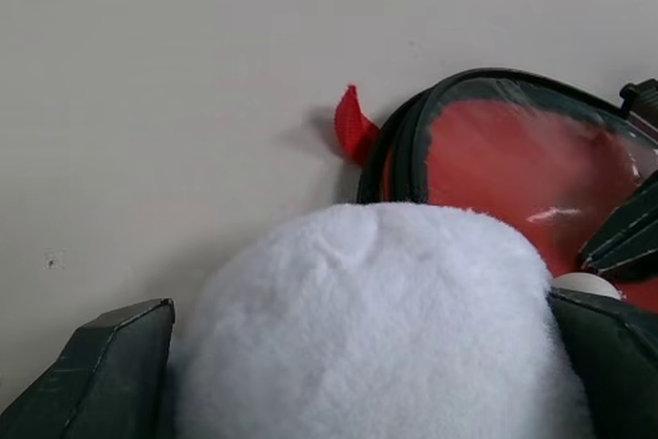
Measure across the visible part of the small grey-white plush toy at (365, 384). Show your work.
Real span ≈ 6.5 cm
Opposite edges: (179, 384), (581, 384)
Apparent span = 581 - 179 = 402 px
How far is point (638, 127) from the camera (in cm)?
20.4
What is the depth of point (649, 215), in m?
0.146
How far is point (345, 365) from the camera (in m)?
0.075
